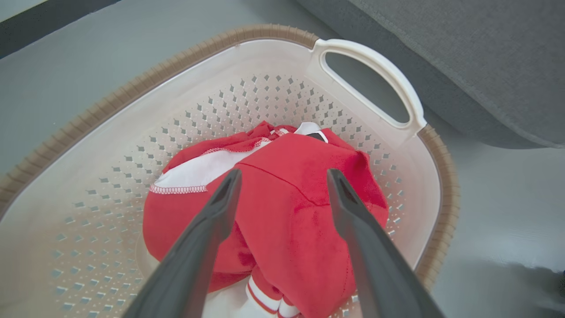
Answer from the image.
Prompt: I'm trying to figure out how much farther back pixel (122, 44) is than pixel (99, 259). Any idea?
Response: 13.7 cm.

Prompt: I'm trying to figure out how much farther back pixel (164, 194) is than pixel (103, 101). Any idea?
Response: 5.8 cm.

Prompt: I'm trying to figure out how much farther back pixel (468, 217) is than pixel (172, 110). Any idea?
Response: 13.7 cm.

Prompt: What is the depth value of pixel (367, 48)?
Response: 16.3 cm.

